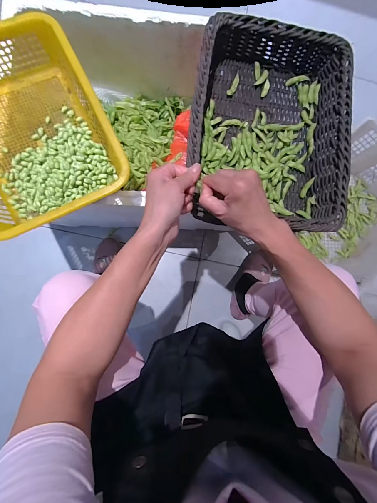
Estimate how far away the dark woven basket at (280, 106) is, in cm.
49.4
